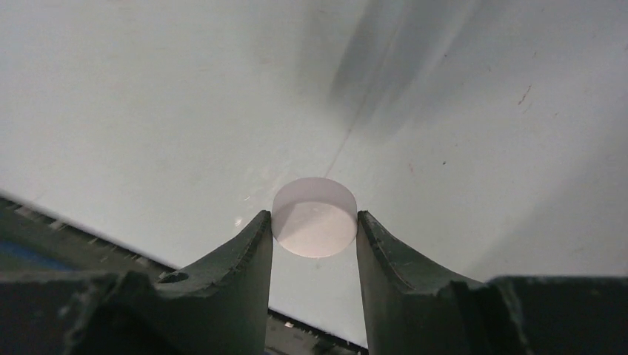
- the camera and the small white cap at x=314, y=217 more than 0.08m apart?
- Yes.
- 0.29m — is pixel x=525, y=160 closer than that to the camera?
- Yes.
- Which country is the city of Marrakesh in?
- Morocco
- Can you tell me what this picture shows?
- Two dark gripper fingers are holding a small, round, pale pinkish-white object above a scuffed white surface, with a darker area beyond its edge at the lower left.
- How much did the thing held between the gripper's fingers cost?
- Can't tell from the photo.
